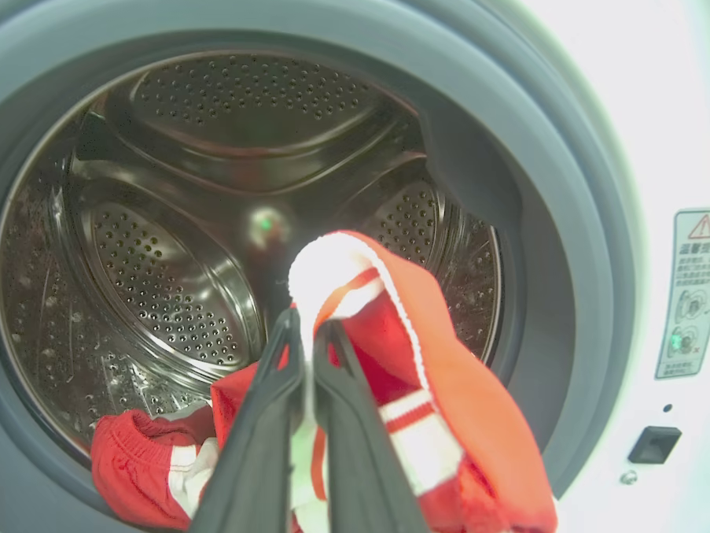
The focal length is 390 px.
I need to know: is the spot at pixel (702, 379) over 100 millimeters from the camera? (Y/N) Y.
I need to know: is the spot at pixel (542, 375) over 400 millimeters from the camera? (Y/N) N.
I need to know: is the spot at pixel (604, 406) over 370 millimeters from the camera? (Y/N) N.
I need to know: is the spot at pixel (495, 66) over 70 millimeters from the camera? (Y/N) Y.
I need to know: is the spot at pixel (568, 32) over 300 millimeters from the camera? (Y/N) N.
I need to know: is the spot at pixel (673, 274) over 200 millimeters from the camera? (Y/N) N.
For the log: distance between the spot at pixel (673, 274) and the spot at pixel (542, 375)? A rough figure will do. 64 millimeters.
Is the gap between the camera and the spot at pixel (658, 14) smaller than 50 millimeters? (Y/N) N.
